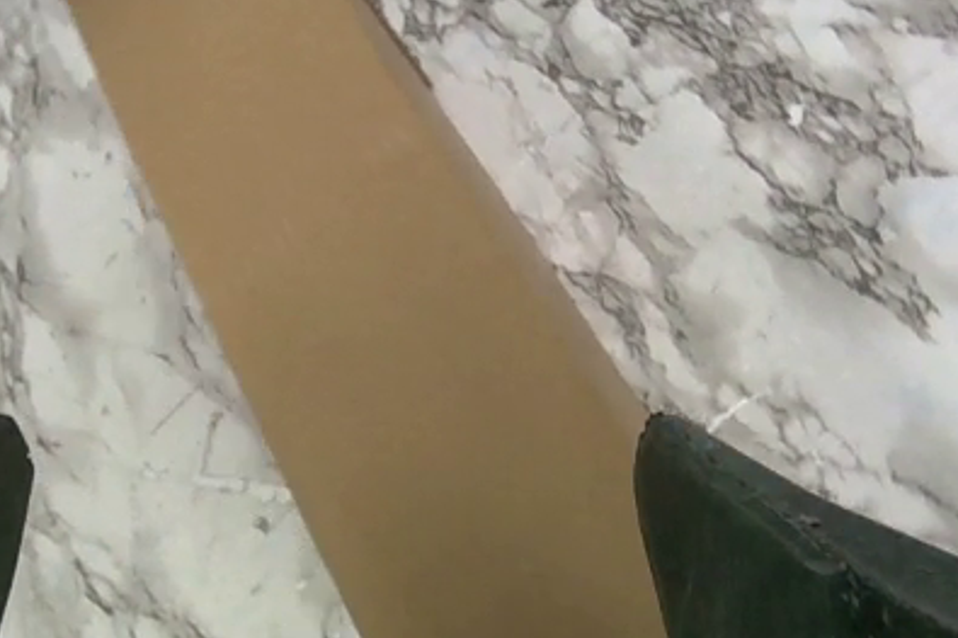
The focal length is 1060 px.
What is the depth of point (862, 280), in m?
0.350
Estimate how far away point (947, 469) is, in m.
0.324
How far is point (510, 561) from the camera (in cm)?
18.6
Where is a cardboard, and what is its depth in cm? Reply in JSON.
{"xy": [447, 411], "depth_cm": 20.1}
